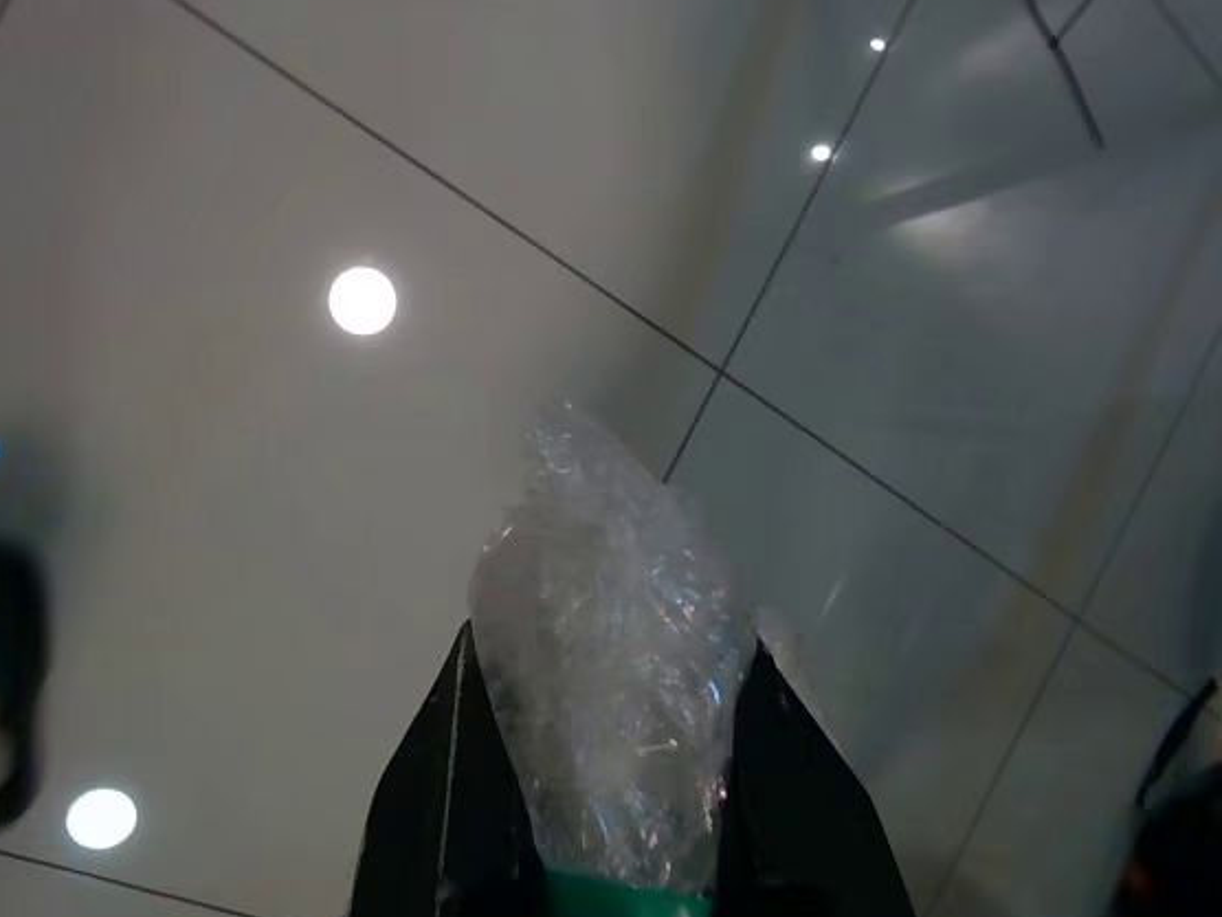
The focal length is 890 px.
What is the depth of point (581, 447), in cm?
9.4
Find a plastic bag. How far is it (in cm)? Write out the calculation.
Position in the image: (614, 634)
Endpoints: (474, 622), (744, 672)
Size in the image = sqrt((744 - 474)^2 + (672 - 622)^2) = 275 px
Actual size: about 2.5 cm
Distance = focal length * actual size / size in the image = 890 * 2.5 / 275 = 8.1 cm
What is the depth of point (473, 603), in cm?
8.8
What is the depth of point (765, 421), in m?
0.826
